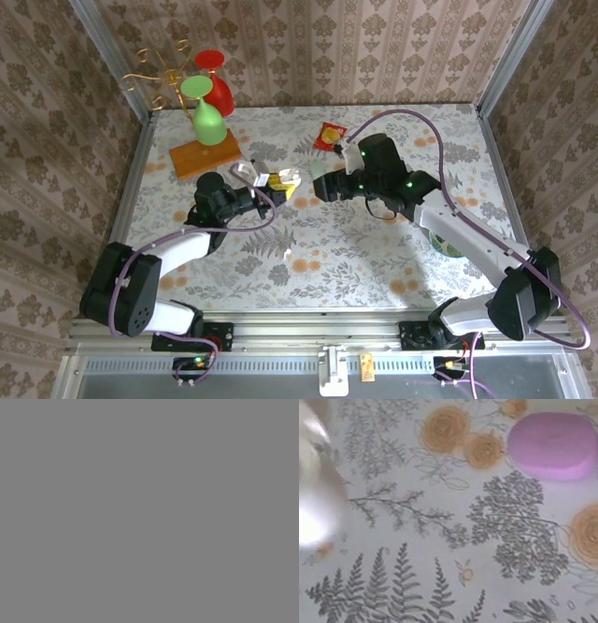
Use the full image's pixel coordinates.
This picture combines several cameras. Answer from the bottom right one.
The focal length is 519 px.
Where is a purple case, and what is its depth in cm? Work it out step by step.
Position in the image: (555, 444)
Edge pixels: (553, 412), (553, 480)
Apparent span = 480 − 412 = 68 px
True span ≈ 4.4 cm
Depth = focal length × true span / apparent span = 519 × 4.4 / 68 = 33.6 cm
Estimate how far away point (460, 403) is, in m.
0.404
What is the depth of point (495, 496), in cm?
36.1
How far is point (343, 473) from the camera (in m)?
0.425
